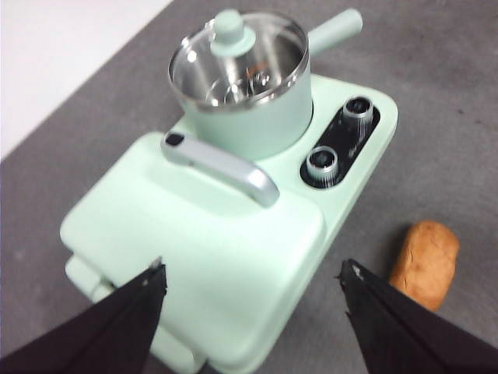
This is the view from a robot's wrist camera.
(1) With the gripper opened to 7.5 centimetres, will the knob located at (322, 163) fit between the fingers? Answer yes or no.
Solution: Yes.
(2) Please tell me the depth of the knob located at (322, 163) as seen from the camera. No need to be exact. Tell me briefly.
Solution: Roughly 38 centimetres from the viewpoint.
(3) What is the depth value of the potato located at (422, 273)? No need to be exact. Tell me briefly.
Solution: Somewhere near 33 centimetres.
